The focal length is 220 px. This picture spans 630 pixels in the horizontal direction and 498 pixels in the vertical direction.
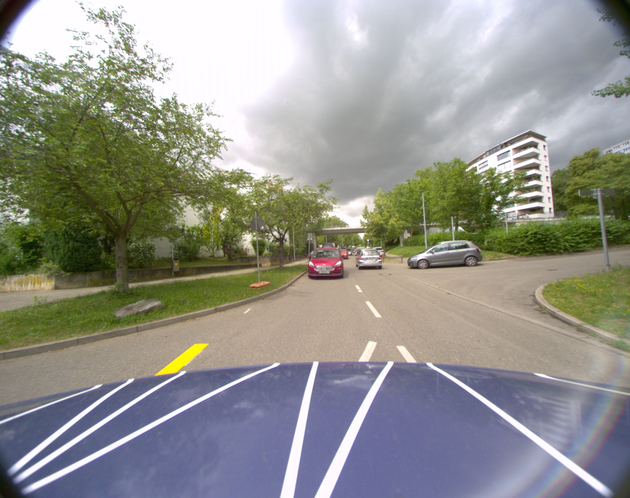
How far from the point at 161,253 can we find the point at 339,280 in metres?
16.8

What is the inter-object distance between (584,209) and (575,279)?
37.1ft

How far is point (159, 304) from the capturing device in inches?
257

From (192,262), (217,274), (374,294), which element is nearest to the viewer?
(374,294)

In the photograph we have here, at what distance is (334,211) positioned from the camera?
12.5 metres

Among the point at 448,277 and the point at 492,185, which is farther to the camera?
the point at 492,185

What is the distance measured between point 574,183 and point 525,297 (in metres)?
15.9

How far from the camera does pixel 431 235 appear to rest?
1240 inches

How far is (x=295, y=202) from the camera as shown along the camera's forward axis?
45.5 feet

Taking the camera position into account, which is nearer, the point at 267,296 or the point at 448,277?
the point at 267,296

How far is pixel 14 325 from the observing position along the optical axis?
5.16m

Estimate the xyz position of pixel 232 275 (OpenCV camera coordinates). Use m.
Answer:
(-5.64, 1.60, 14.84)

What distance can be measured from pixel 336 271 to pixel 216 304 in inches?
252

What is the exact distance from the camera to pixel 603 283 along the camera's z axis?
6.22 metres

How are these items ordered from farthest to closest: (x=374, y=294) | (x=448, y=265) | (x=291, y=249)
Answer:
(x=291, y=249), (x=448, y=265), (x=374, y=294)

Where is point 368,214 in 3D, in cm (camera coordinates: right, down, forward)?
(595, -424, 2529)

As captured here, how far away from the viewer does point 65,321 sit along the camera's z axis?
5.26 meters

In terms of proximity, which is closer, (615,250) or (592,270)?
(592,270)

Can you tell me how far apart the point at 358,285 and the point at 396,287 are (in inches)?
66.0

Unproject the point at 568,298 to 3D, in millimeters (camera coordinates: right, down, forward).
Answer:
(6408, 1196, 5626)

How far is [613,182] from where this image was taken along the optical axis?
545 inches

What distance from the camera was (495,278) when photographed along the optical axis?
9757 millimetres

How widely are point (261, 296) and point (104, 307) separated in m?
4.31
